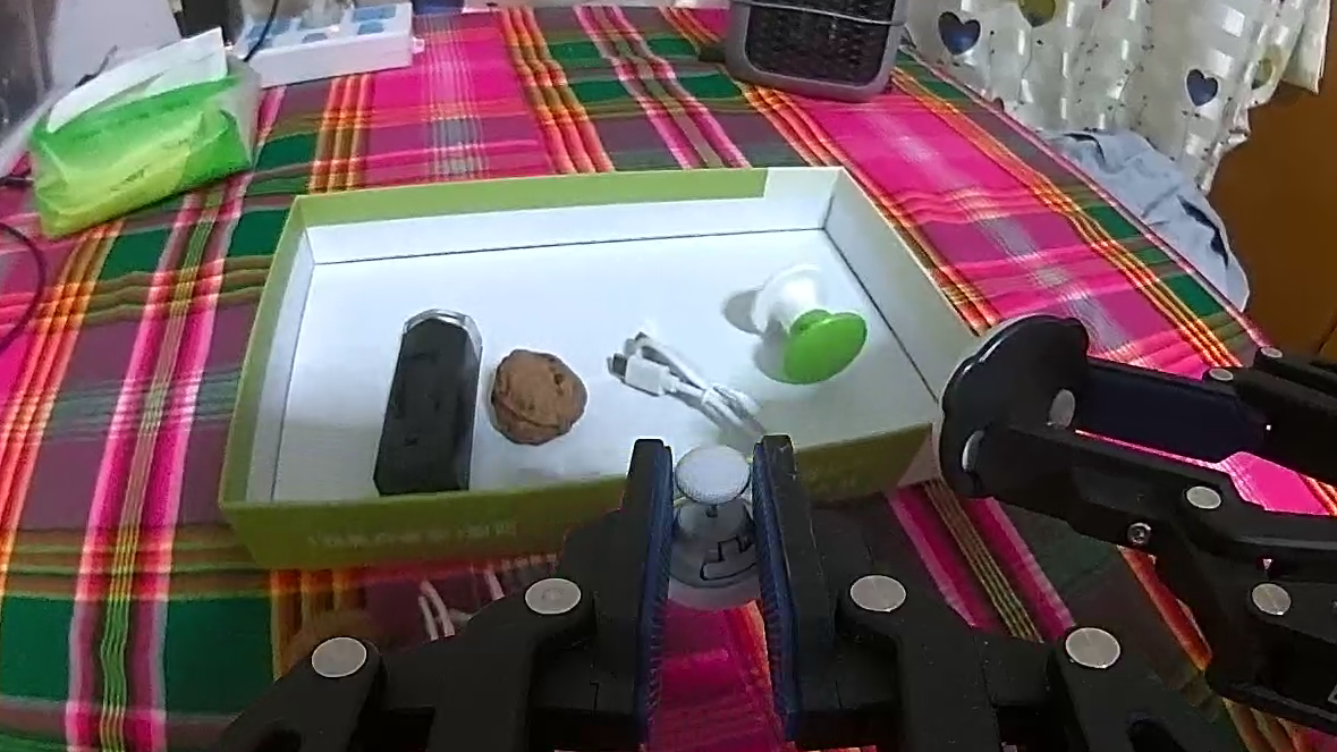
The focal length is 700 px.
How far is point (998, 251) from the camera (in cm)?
35.0
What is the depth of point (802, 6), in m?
0.426
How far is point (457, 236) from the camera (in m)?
0.278
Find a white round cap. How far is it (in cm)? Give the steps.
Pixel: (711, 474)
Edge pixels: (675, 475), (749, 475)
Size in pixels = 749 − 675 = 74 px
Actual size ≈ 1.2 cm
Depth = focal length × actual size ÷ size in pixels = 700 × 1.2 ÷ 74 = 11.4 cm
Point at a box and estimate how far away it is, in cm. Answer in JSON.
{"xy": [567, 264], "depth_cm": 28.9}
